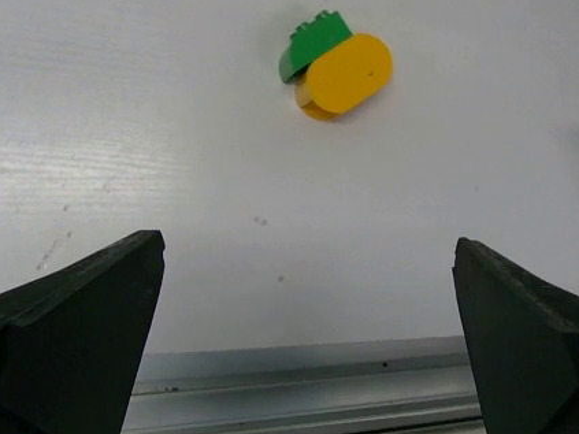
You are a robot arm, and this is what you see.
Query: What is the distance between the camera and the spot at x=498, y=311?
Result: I'd say 10.8 cm.
Query: i need the depth for the spot at x=171, y=141
Result: 34.2 cm or so.
Query: The spot at x=501, y=352 is less than 5 cm from camera, true?
Result: no
Query: Work out how far the spot at x=382, y=252 is from the camera's viewpoint.
Result: The camera is 37.5 cm from the spot at x=382, y=252.
